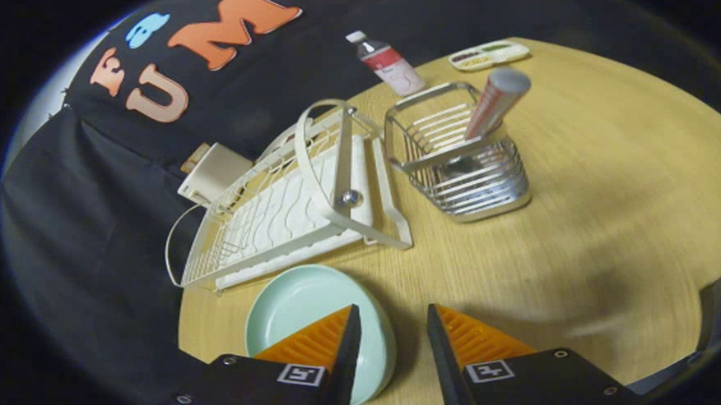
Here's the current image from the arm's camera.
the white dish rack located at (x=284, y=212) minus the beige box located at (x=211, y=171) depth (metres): -0.215
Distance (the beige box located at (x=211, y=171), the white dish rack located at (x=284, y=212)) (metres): 0.366
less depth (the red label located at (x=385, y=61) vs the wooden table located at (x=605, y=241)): wooden table
